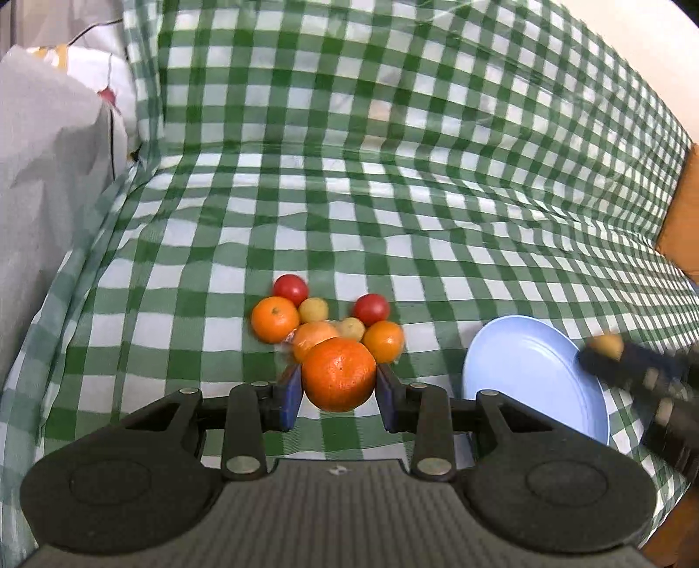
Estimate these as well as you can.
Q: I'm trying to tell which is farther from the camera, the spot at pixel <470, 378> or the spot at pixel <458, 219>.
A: spot at pixel <458, 219>
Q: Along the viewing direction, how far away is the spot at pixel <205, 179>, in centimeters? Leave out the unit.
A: 38.7
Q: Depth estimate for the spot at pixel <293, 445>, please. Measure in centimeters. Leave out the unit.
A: 21.5
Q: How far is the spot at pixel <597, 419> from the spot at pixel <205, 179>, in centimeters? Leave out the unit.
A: 55.8
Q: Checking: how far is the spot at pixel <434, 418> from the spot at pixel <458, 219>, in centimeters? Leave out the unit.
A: 41.7
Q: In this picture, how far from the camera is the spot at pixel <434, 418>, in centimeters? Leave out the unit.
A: 8.0
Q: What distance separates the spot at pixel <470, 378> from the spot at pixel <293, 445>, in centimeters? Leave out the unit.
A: 16.1
